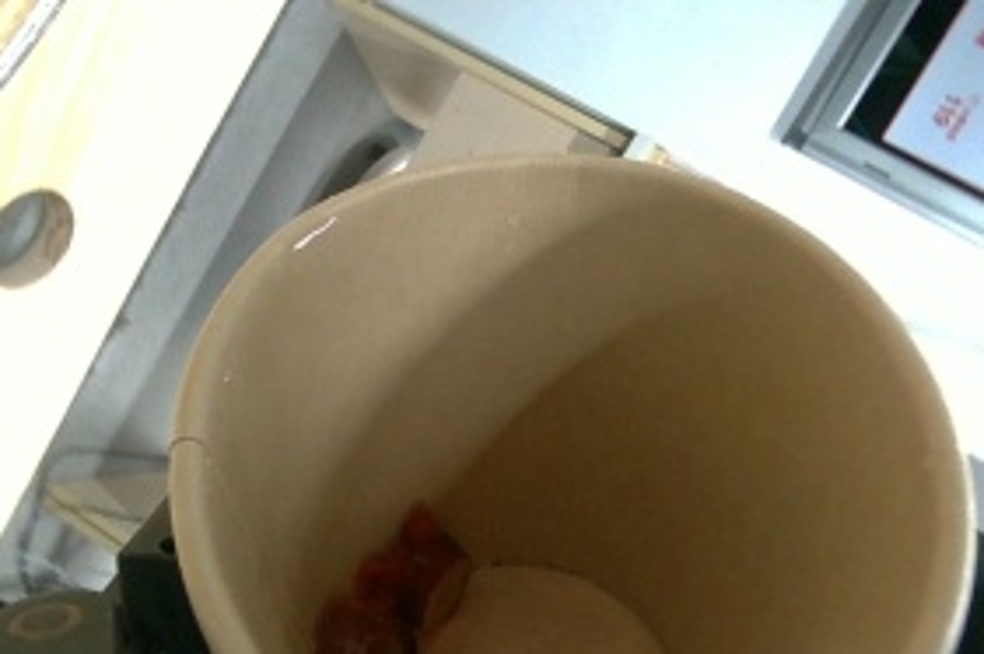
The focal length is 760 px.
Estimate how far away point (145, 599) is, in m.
0.073
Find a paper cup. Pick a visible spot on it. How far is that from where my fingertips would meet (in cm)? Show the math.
Where the fingertips would meet: pixel (520, 464), depth ≈ 11.2 cm
Paper cup: pixel (562, 456), depth ≈ 13.9 cm
Forward = object depth - fingertip depth = 13.9 - 11.2 = 2.7 cm
Right of the fingertips ≈ 1.0 cm
Down from the fingertips ≈ 0.0 cm
Straight-line distance = √(forward² + right² + down²) = √(2.7² + 1.0² + 0.0²) = 2.9 cm
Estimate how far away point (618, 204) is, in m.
0.096
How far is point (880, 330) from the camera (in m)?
0.080
